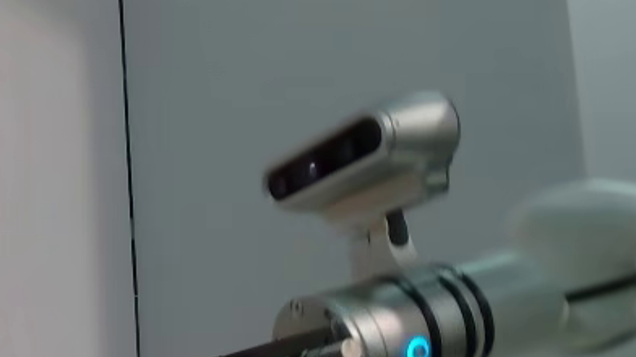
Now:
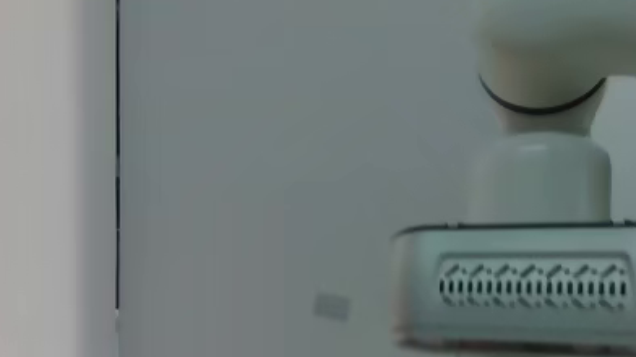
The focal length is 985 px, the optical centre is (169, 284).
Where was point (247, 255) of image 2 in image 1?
[264, 323]
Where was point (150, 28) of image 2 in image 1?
[160, 111]
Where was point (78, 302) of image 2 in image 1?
out of view
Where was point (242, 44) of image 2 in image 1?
[249, 122]
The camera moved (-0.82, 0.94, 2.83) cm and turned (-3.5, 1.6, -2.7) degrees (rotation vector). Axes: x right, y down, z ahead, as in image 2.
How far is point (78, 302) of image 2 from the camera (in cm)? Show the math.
Same point in image 1: out of view, so can't triangulate
Depth ≈ 83.7 cm
